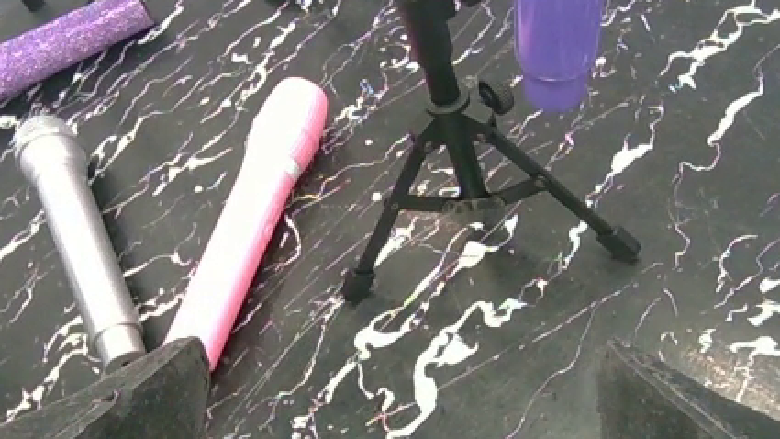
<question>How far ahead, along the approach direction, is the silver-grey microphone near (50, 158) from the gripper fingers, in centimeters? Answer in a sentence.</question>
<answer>For the fingertips to be even with the silver-grey microphone near (50, 158), the arm must advance 30.0 cm.</answer>
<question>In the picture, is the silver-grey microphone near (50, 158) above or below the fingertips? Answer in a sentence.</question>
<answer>The silver-grey microphone near (50, 158) appears above the fingertips in the picture.</answer>
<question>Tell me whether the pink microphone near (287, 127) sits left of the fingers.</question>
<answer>Yes.</answer>
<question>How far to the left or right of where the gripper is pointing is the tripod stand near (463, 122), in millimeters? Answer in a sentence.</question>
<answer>Seen from the wrist camera, the tripod stand near (463, 122) is offset from the fingertips by 30 mm right.</answer>
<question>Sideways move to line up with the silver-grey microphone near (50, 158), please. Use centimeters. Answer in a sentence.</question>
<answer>Compared with the fingertips, the silver-grey microphone near (50, 158) sits off to the side by 25.0 cm left.</answer>
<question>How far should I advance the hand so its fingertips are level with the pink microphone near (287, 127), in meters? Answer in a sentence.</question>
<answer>The forward offset of the pink microphone near (287, 127) from the gripper's fingertips along the tool axis is 0.282 m.</answer>
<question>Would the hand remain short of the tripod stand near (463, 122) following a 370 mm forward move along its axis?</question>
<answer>No.</answer>
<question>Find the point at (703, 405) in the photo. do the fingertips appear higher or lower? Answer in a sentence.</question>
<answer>In the photo, the fingertips appear higher than the point at (703, 405).</answer>
